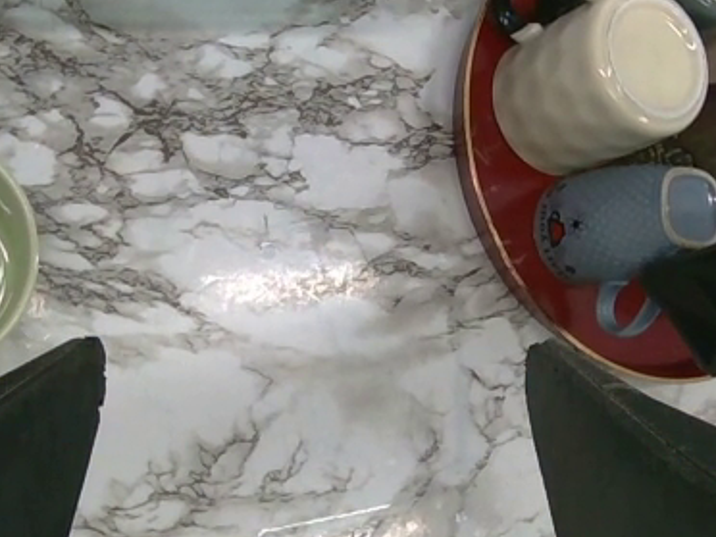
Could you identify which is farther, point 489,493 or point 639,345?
point 639,345

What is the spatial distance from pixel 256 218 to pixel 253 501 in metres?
0.141

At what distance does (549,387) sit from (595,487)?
0.089 feet

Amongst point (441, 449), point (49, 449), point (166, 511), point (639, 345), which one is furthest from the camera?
point (639, 345)

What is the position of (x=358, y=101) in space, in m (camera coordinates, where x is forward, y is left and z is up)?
(0.419, 0.000, 0.093)

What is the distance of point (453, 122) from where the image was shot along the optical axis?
44.3 cm

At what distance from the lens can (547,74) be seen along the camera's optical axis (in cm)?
40.5

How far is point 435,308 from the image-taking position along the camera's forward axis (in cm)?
42.5

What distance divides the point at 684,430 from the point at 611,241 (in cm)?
31.6

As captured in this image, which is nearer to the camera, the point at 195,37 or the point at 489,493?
the point at 195,37

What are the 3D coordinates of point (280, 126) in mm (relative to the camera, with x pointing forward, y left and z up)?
(398, 41, 75)

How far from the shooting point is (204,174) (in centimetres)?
37.8

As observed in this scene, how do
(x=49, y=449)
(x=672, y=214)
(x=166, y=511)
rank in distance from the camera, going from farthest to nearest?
(x=672, y=214)
(x=166, y=511)
(x=49, y=449)

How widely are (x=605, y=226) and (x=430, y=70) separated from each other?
0.444 ft

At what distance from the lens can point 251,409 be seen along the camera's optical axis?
1.229ft

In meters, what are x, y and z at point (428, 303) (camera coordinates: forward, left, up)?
(0.423, -0.039, -0.019)

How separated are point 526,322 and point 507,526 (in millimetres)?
117

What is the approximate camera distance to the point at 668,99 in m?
0.395

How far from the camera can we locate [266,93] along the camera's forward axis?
39.6 centimetres

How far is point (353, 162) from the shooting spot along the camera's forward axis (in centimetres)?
41.4

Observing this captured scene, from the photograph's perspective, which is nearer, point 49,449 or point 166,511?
point 49,449

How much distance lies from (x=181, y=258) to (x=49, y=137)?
0.083 metres

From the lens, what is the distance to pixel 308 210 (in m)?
0.399
